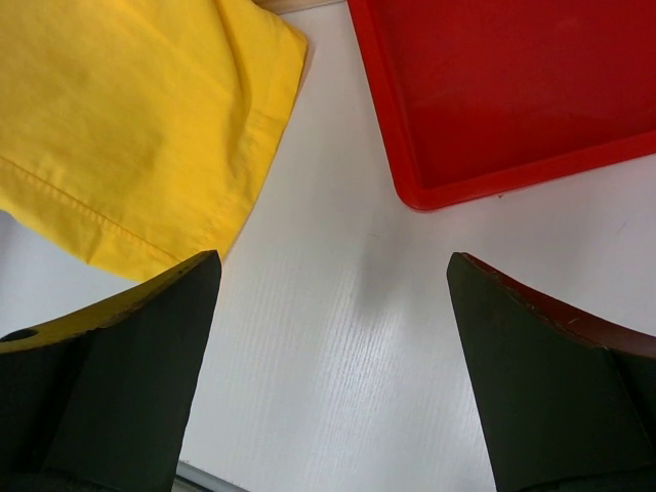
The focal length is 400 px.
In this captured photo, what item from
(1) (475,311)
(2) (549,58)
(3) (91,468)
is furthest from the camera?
(2) (549,58)

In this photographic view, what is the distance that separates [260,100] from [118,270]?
0.200m

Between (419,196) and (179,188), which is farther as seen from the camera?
(179,188)

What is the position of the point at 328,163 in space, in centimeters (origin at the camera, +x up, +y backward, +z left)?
(7.5, -35.6, 0.4)

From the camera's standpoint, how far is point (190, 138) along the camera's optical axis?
13.72 inches

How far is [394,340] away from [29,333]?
0.915 feet

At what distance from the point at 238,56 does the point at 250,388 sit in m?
0.291

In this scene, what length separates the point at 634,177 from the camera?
29.8 cm

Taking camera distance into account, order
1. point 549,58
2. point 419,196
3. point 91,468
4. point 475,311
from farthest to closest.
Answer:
1. point 549,58
2. point 419,196
3. point 475,311
4. point 91,468

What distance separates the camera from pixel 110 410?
84 mm

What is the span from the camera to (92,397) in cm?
7.8

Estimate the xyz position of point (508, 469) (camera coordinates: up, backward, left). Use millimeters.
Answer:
(-59, -106, -47)

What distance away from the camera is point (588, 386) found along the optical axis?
0.233 feet

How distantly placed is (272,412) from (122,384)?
281mm

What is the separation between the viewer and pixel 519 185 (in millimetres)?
254

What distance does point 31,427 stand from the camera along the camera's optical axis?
0.064m

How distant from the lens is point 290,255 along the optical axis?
35.6 cm

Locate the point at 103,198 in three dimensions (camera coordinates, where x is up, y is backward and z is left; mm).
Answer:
(44, -348, 201)

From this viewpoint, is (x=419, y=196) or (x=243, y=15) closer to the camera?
(x=419, y=196)

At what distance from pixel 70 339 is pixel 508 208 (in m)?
0.313

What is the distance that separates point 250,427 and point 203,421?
1.82 inches

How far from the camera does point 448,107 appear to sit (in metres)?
0.332

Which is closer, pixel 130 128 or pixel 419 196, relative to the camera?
pixel 419 196
